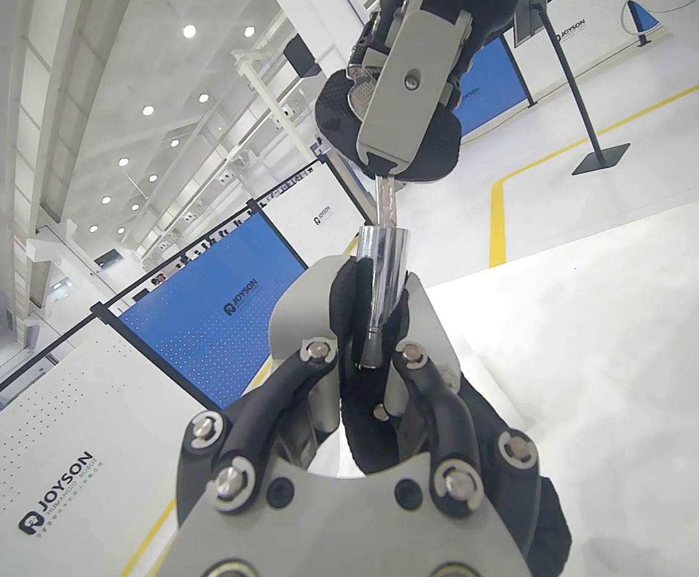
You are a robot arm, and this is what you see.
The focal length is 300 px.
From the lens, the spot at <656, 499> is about 237 millimetres away.
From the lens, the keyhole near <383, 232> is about 99 millimetres away.
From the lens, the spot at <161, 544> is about 1558 millimetres away.
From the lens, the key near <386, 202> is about 113 millimetres away.
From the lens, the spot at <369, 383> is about 102 millimetres away.
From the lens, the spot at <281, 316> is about 90 millimetres away.
